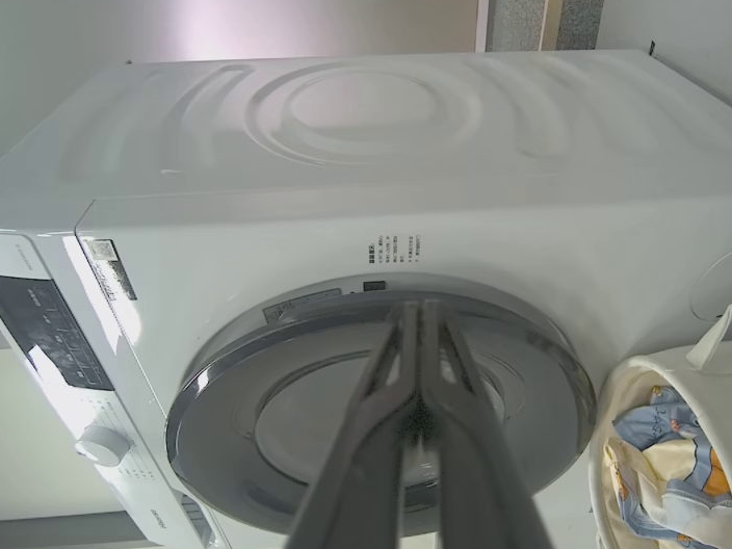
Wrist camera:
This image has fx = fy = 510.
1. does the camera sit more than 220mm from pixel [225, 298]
yes
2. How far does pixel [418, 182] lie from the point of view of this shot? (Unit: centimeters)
46.8cm
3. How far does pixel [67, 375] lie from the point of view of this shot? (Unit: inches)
22.8in
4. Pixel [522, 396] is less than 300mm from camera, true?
no
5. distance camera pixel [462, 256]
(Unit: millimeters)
463mm
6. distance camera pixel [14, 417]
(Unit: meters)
1.491m
